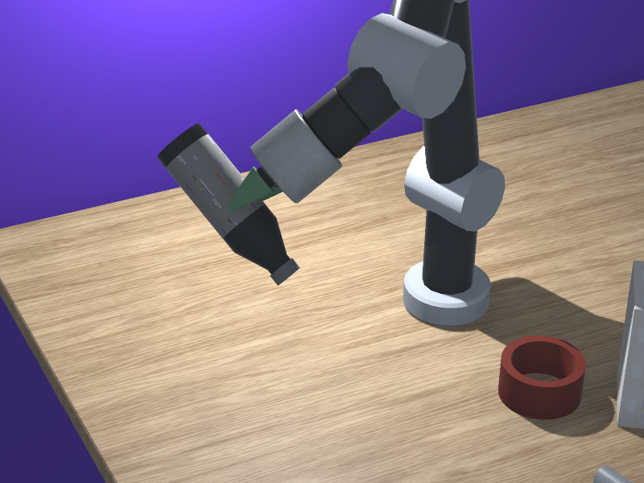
Q1. Tell me how far it is between the bottle at (213, 197) and the spot at pixel (207, 425). (in m) Roughly is fine. Just the number.
A1. 0.3

Q2. Tell me whether the spot at pixel (590, 254) is closer to the camera than the bottle at (213, 197).
A2. No

Q3. How far does the camera sit from the spot at pixel (322, 369) in m? Roughly is fine. Just the number.
A3. 2.1

